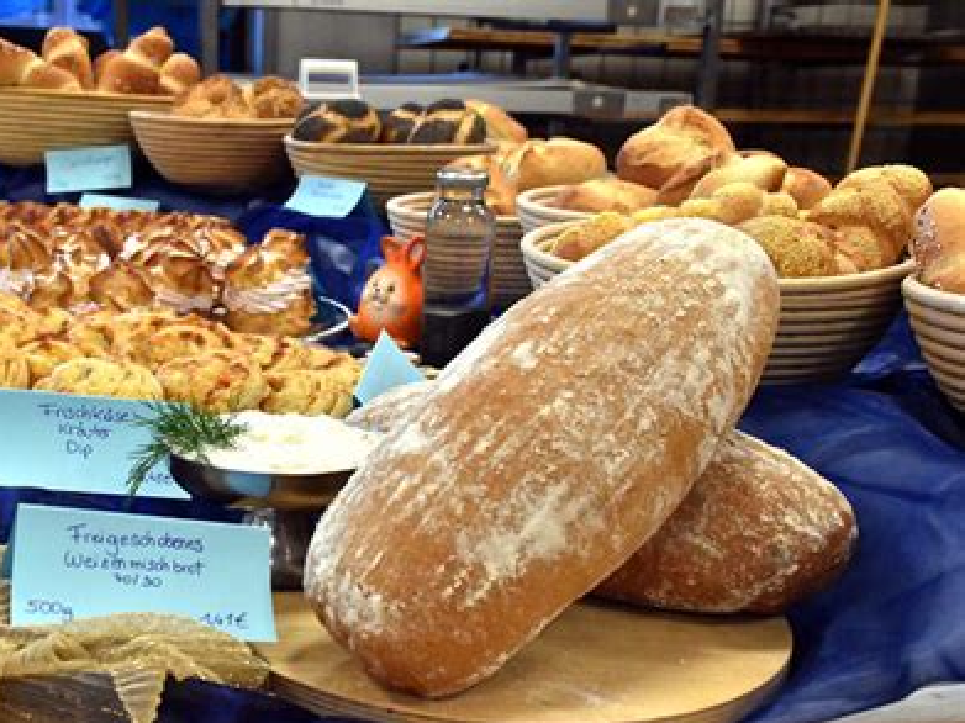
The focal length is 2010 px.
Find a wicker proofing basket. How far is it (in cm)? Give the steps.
Pixel: (805, 312)
Endpoints: (524, 257), (879, 331)
Size in the image = sqrt((879 - 524)**2 + (331 - 257)**2) = 363 px
Actual size ~ 27.0 cm
Depth = focal length * actual size / size in the image = 2010 * 27.0 / 363 = 149.5 cm
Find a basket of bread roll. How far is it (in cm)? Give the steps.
Pixel: (791, 233)
Endpoints: (529, 233), (909, 272)
Size in the image = sqrt((909 - 529)**2 + (272 - 233)**2) = 382 px
Actual size ~ 29.0 cm
Depth = focal length * actual size / size in the image = 2010 * 29.0 / 382 = 152.6 cm
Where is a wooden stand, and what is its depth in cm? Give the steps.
Pixel: (559, 679)
Endpoints: (272, 684), (781, 679)
Size in the image = sqrt((781 - 272)**2 + (684 - 679)**2) = 509 px
Actual size ~ 30.6 cm
Depth = focal length * actual size / size in the image = 2010 * 30.6 / 509 = 120.8 cm
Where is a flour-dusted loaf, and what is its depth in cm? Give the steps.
Pixel: (716, 526)
Endpoints: (351, 423), (845, 561)
Size in the image = sqrt((845 - 351)**2 + (561 - 423)**2) = 513 px
Actual size ~ 32.6 cm
Depth = focal length * actual size / size in the image = 2010 * 32.6 / 513 = 127.7 cm
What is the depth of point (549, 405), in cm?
119.2
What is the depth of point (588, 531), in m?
1.178
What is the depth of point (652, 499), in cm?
120.0
